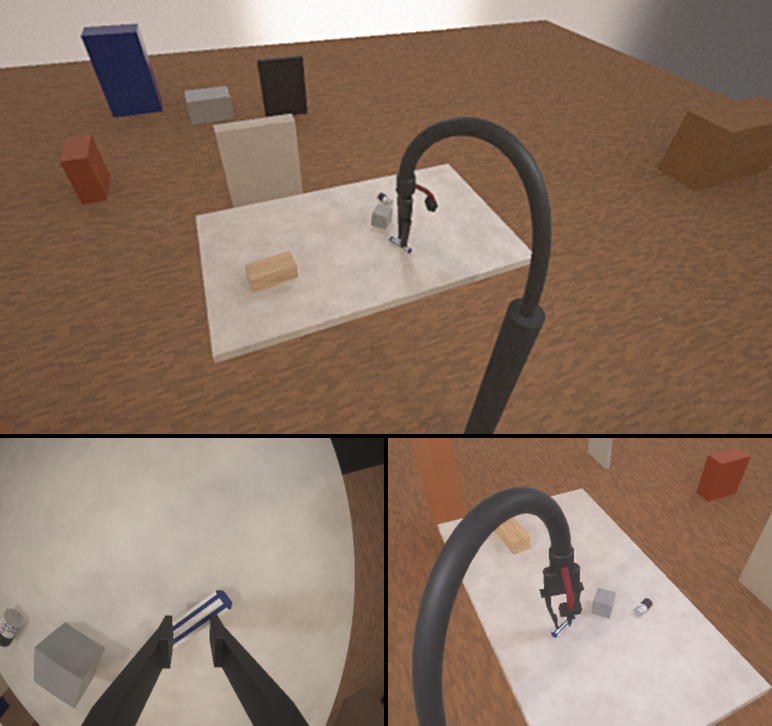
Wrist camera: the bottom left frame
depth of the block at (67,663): 12.1 cm.
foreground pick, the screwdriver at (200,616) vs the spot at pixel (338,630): The screwdriver at (200,616).
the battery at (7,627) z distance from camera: 13.5 cm.
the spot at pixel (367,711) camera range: 98.6 cm.
